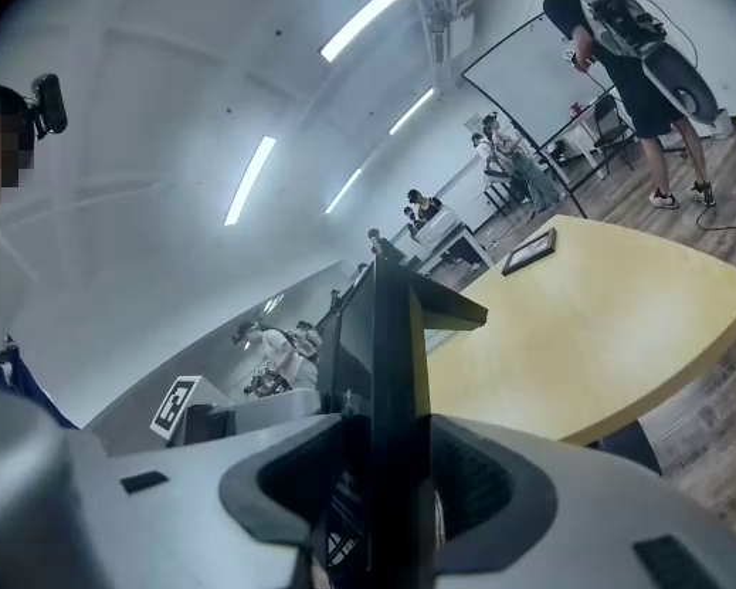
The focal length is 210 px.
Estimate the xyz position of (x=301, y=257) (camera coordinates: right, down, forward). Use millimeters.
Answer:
(-1556, -869, 4933)

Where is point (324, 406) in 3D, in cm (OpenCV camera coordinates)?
(-2.8, 6.8, 12.1)

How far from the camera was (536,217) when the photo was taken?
2450mm

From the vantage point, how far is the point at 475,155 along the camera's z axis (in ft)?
13.511

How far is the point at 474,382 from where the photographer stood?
30.6cm

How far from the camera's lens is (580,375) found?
15.7cm

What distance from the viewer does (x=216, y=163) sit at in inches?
84.66

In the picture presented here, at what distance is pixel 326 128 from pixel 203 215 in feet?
7.699

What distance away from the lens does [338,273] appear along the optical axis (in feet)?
17.581

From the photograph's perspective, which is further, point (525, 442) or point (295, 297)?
point (295, 297)

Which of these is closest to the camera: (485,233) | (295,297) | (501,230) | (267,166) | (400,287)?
(400,287)

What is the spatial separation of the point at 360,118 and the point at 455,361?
4.666 metres

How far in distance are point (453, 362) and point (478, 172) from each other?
211.19 inches

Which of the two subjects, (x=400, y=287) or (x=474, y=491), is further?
(x=400, y=287)

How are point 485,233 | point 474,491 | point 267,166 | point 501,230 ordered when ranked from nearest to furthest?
point 474,491 → point 267,166 → point 501,230 → point 485,233

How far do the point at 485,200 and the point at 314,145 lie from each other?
12.348 feet

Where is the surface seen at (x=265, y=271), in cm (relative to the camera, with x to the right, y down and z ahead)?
(-209.6, -48.4, 423.8)

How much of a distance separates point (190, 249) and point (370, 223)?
3.851 meters

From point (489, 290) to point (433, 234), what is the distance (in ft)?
5.650

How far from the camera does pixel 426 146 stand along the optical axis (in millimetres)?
4418

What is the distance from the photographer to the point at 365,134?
13.000 ft

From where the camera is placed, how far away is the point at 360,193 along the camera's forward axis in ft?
16.776

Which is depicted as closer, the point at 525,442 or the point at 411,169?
the point at 525,442
